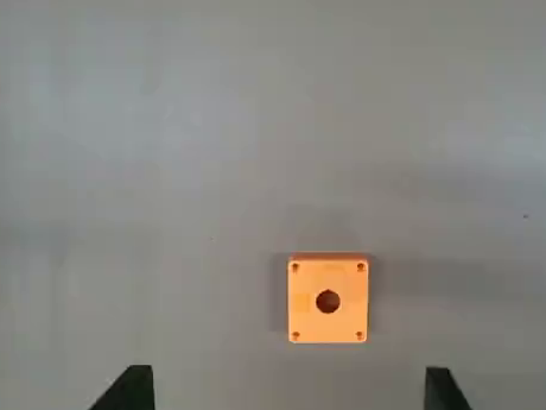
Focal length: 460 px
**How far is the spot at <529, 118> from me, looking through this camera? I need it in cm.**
40.7 cm.

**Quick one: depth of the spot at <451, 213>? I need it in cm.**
42.2 cm.

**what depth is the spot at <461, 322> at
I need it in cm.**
43.3 cm.

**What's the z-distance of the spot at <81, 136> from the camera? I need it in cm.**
43.7 cm.

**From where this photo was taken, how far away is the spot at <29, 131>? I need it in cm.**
44.0 cm.

